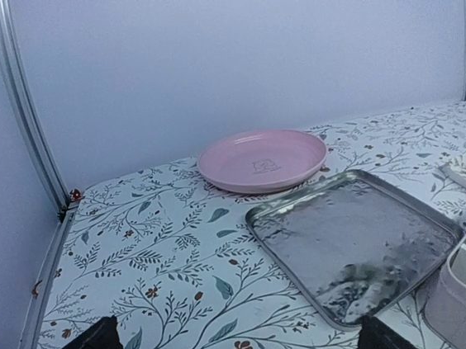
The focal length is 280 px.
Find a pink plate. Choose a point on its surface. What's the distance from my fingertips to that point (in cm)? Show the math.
Where the fingertips would meet: pixel (238, 336), depth ≈ 9.4 cm
Pink plate: pixel (265, 161), depth ≈ 44.2 cm
Ahead = object depth - fingertip depth = 44.2 - 9.4 = 34.8 cm
Right of the fingertips ≈ 4.3 cm
Down from the fingertips ≈ -10.4 cm
Straight-line distance = √(ahead² + right² + down²) = √(34.8² + 4.3² + (-10.4)²) = 36.6 cm
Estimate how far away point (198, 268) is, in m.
0.272
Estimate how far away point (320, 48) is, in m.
0.513
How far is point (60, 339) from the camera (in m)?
0.205
